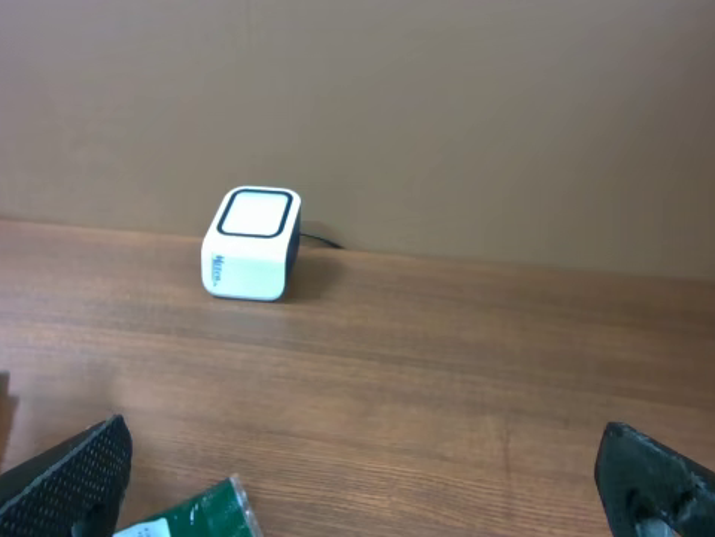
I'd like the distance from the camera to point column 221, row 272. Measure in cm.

About 50.2 centimeters from the camera.

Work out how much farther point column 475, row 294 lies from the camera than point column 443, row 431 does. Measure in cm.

Something like 18.9 centimeters.

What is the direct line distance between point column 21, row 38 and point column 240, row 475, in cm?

Around 59.2 centimeters, point to point.

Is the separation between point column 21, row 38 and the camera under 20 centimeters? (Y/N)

N.

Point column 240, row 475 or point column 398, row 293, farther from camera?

It's point column 398, row 293.

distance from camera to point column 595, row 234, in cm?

Its depth is about 59.2 centimeters.

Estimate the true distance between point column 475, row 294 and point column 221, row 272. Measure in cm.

It comes to 27.8 centimeters.

